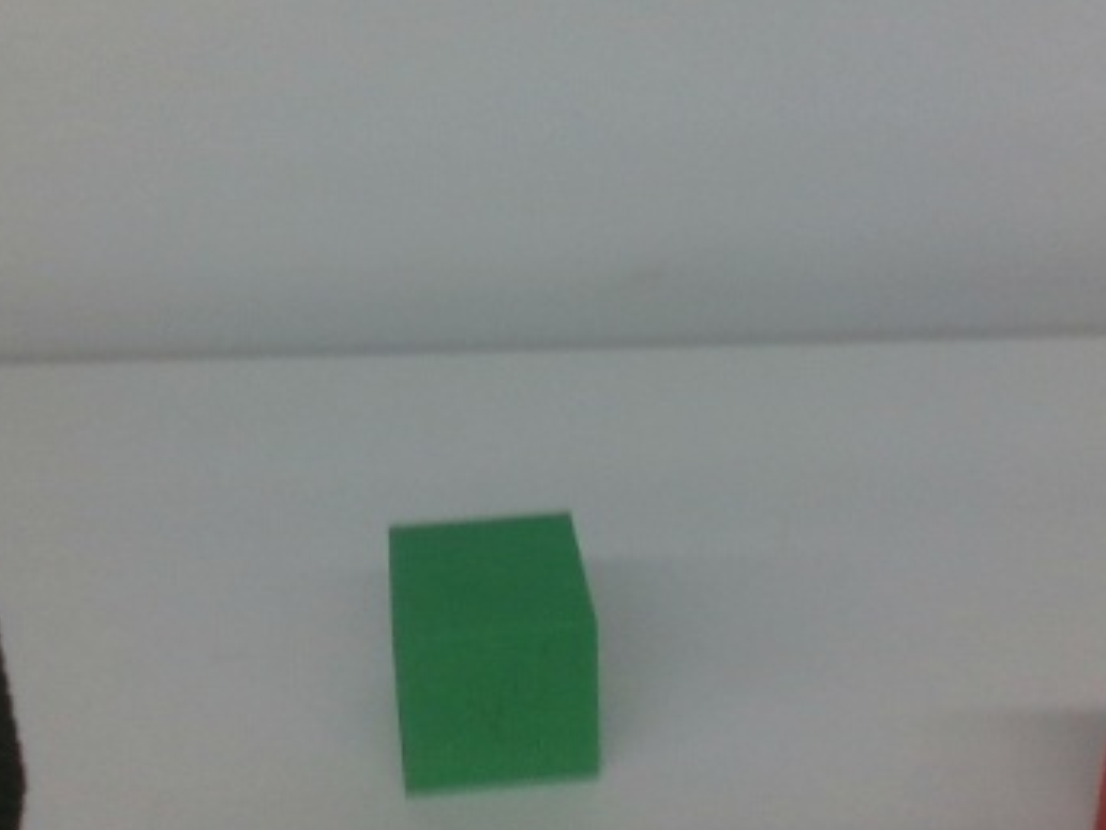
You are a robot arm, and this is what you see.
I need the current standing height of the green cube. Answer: 4.9 cm.
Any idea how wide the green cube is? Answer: 4.7 cm.
